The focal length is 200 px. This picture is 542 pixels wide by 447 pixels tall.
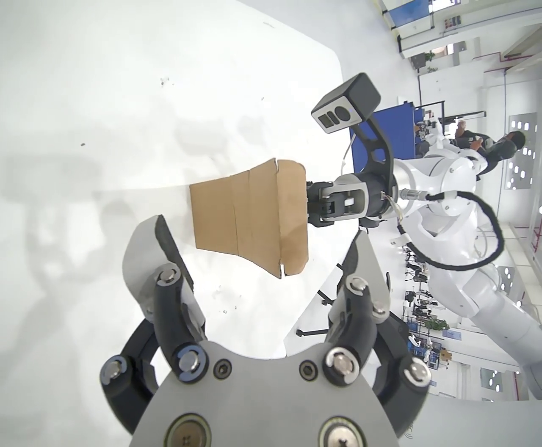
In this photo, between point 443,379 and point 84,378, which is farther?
point 443,379

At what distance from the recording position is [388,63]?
3.987 meters

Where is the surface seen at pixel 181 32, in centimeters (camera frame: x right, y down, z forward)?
(-10.0, -23.7, 22.9)

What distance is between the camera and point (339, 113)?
198 mm

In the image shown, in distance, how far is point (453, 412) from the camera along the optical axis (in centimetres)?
31.9

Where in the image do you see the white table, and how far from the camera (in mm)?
(84,84), 164 mm

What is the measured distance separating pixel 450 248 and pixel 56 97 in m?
0.484

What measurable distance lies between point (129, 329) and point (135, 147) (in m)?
0.184

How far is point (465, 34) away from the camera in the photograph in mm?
3968

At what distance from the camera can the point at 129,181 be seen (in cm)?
19.6

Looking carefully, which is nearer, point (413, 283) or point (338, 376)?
point (338, 376)

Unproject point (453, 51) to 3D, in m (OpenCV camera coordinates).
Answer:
(4.927, -4.625, 4.605)

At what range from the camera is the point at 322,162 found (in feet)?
1.713

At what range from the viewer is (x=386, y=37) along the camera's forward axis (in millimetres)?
4001

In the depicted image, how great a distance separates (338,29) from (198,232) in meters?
3.328

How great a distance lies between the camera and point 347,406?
51 millimetres

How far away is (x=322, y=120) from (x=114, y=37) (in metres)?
0.226

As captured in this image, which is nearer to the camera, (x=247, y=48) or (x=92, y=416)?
(x=92, y=416)
